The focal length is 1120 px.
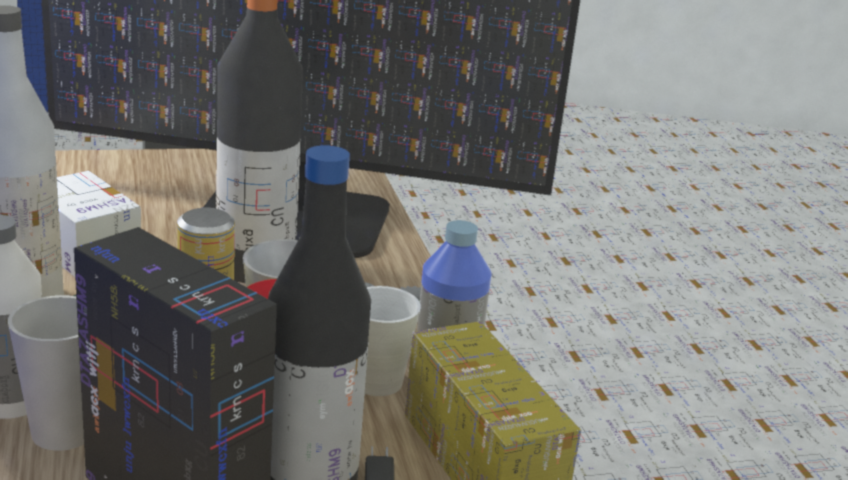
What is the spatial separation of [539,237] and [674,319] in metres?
0.55

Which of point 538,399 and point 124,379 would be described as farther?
point 538,399

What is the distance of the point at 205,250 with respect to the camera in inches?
40.85

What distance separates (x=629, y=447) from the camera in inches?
95.36

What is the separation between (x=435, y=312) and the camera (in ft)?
3.45

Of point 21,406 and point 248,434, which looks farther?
point 21,406

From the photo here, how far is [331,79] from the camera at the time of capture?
1292 millimetres

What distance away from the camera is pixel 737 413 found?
2580 mm

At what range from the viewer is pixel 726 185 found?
12.688ft

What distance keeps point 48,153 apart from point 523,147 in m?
0.53

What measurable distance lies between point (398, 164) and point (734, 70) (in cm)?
338.2

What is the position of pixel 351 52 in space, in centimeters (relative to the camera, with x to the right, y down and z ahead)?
(-8.3, -21.4, 127.5)

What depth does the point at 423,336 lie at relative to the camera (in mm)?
977

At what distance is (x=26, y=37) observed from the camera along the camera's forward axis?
12.426 ft

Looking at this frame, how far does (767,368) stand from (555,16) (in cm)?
179.5

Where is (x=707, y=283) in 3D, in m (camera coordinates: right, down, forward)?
(0.805, 0.124, 3.171)

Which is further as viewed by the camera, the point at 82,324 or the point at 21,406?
the point at 21,406

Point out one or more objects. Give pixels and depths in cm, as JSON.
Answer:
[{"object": "cup", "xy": [49, 369], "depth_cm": 88.8}]
